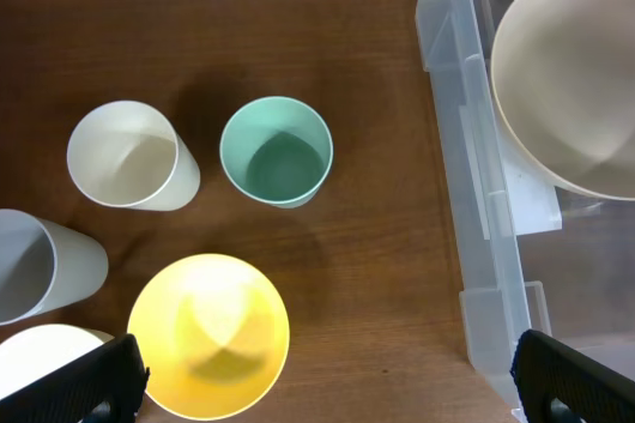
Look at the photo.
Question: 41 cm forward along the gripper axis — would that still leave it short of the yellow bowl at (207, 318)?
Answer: nope

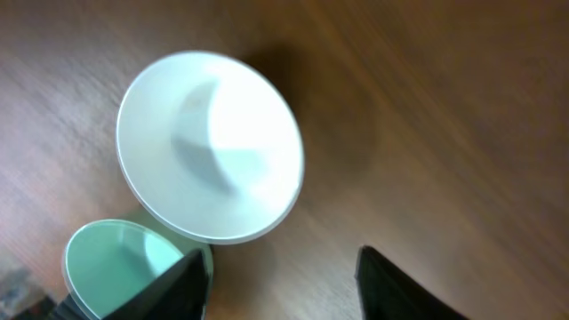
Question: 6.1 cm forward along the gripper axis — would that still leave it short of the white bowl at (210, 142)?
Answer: yep

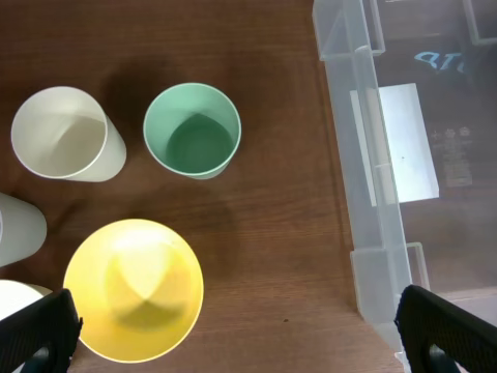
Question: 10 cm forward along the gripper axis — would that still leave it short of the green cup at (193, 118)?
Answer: yep

